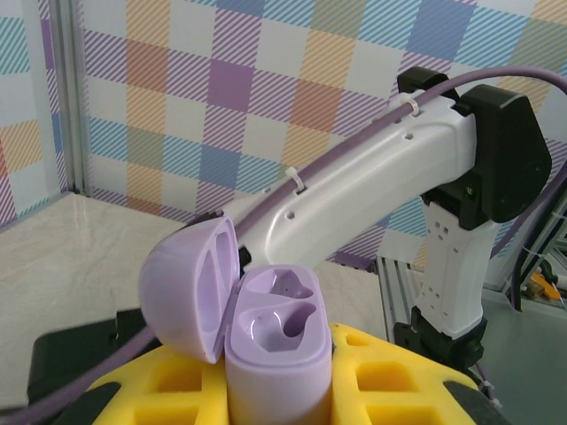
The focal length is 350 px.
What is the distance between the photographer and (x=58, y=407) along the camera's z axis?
7.87 inches

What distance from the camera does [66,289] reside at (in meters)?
0.538

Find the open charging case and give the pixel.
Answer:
(275, 345)

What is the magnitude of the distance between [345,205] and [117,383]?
0.178 m

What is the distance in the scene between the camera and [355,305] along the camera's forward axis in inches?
25.47

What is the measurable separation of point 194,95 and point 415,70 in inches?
21.49

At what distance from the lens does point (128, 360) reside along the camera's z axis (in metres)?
0.213

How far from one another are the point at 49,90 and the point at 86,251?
34.8 cm

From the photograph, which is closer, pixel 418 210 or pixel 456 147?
pixel 456 147

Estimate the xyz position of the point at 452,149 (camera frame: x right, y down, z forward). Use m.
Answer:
(0.116, -0.043, 0.230)

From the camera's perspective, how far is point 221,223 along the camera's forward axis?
3.34 inches

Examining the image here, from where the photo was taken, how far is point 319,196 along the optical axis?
21.7cm

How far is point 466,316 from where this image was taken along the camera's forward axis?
0.406m

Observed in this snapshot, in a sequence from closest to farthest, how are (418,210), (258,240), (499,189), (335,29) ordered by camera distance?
(258,240), (499,189), (335,29), (418,210)

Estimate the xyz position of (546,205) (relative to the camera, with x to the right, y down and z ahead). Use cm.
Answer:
(49.7, -1.4, 63.8)

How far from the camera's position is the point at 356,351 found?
72mm

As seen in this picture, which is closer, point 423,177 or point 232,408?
point 232,408

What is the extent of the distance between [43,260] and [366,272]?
1.999ft
